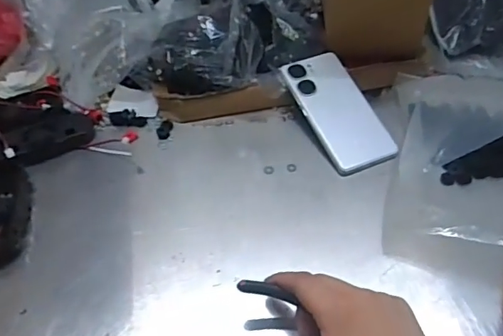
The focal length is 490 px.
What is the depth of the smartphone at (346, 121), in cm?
56.0
